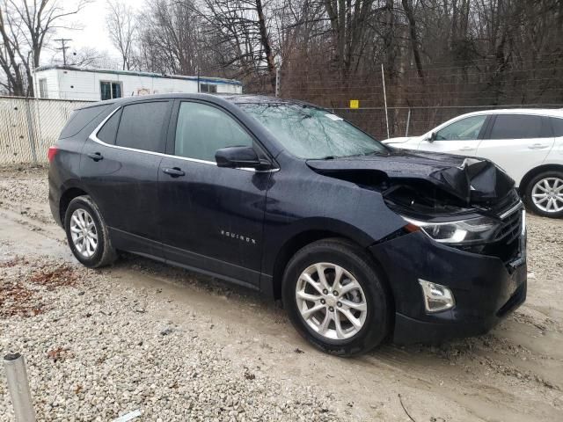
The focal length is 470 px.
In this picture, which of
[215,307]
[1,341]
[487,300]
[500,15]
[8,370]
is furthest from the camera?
[500,15]

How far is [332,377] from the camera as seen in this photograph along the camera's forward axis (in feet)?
9.76

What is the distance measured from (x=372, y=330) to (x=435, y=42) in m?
17.0

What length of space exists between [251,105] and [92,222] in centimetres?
211

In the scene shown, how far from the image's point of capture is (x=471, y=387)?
2.93 meters

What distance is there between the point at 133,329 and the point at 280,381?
1297 mm

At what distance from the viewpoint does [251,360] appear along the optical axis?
317 centimetres

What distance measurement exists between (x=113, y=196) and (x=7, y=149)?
10.4 m

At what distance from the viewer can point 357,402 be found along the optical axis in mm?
2744

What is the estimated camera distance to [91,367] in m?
3.02

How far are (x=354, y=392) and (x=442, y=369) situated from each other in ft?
2.30

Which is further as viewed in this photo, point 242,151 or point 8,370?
point 242,151

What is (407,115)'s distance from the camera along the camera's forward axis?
40.4 ft

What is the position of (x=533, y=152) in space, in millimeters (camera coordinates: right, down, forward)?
(4021, -933, 7484)

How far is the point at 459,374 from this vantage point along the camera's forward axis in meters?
3.06

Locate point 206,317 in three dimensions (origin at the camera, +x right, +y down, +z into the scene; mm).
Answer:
(-609, 866, 3801)

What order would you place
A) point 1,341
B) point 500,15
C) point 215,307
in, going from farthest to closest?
point 500,15, point 215,307, point 1,341

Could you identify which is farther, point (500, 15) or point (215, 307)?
point (500, 15)

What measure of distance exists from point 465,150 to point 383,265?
5923 millimetres

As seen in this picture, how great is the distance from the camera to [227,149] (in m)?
3.31

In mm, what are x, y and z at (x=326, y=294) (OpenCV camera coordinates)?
(304, 565, 3152)

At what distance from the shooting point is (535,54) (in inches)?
530

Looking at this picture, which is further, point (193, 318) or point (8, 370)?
point (193, 318)
